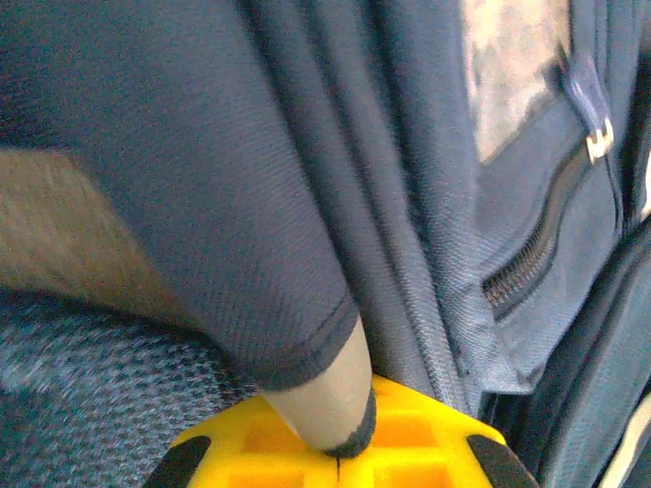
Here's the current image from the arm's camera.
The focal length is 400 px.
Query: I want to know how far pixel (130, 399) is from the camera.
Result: 0.082 m
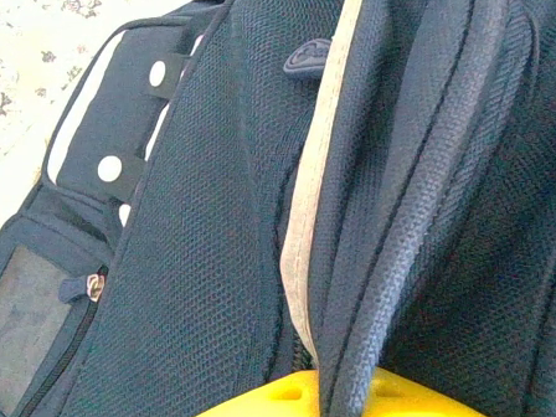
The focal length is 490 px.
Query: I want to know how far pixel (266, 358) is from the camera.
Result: 0.102 m
